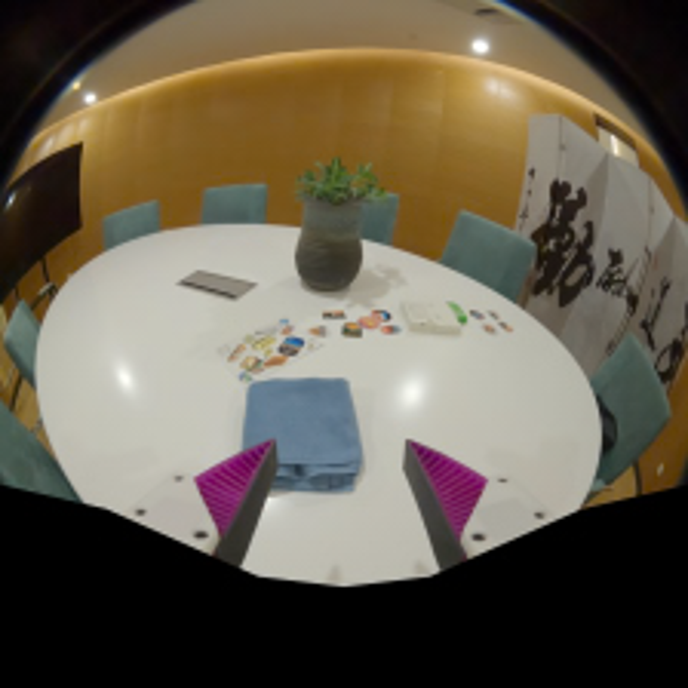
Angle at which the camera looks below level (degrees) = 39
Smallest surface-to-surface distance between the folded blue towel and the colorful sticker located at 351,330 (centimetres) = 20.2
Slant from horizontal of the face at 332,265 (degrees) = 85
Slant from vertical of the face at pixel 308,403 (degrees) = 82
